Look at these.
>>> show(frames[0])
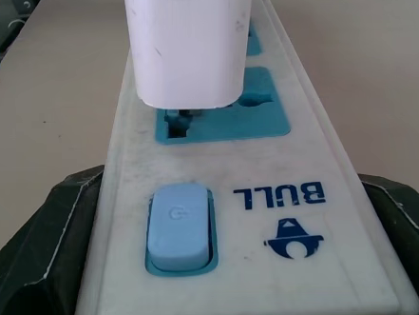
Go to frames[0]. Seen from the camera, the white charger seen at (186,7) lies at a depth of 0.066 metres.
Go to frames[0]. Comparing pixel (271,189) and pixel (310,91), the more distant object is pixel (310,91).
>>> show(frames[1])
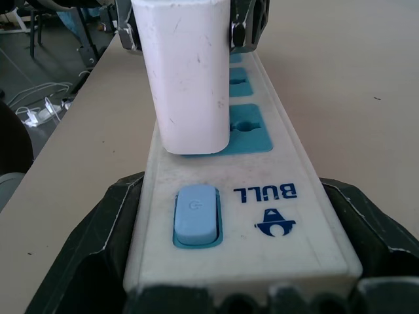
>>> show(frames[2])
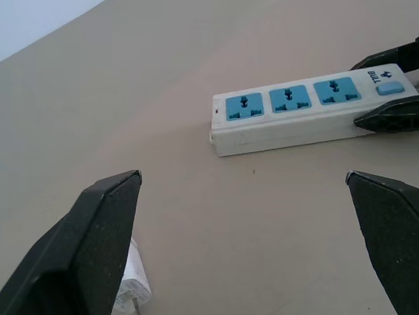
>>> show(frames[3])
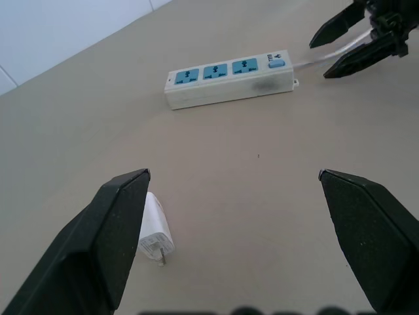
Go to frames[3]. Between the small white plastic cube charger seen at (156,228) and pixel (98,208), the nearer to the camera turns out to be pixel (98,208).
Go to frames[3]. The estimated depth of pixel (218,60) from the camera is 0.423 metres.
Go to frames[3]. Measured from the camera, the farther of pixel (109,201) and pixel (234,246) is pixel (234,246).
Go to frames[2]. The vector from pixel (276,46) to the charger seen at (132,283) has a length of 0.325 metres.
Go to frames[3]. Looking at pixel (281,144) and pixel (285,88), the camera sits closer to pixel (281,144).
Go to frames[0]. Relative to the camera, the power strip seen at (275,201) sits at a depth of 0.076 metres.
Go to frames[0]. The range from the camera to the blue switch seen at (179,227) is 0.069 metres.
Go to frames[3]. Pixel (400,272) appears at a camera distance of 0.060 metres.
